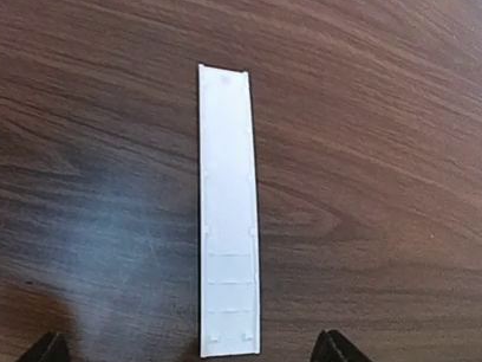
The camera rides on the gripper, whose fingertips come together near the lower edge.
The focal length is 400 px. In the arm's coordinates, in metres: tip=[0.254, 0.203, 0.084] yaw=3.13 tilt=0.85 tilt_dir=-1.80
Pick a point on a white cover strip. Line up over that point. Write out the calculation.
White cover strip: pixel (230, 292)
Spot straight below the gripper: (149, 335)
Offset right in the picture: about 0.039 m
Offset up in the picture: about 0.019 m
Picture right, in the arm's axes = (cos(yaw), sin(yaw)) = (cos(3.13), sin(3.13)) = (-1.000, 0.012)
Picture up, in the arm's axes = (-sin(yaw), cos(yaw)) = (-0.012, -1.000)
Move = offset right * picture right + offset up * picture up = 0.039 * (-1.000, 0.012) + 0.019 * (-0.012, -1.000) = (-0.039, -0.019) m
Target = tip + move = (0.254, 0.203) + (-0.039, -0.019) = (0.215, 0.184) m
Distance to move = sqrt((-0.039)^2 + (-0.019)^2) = 0.043 m
Lined up to begin with (within 0.02 m)? 0.043 >= 0.02, so no
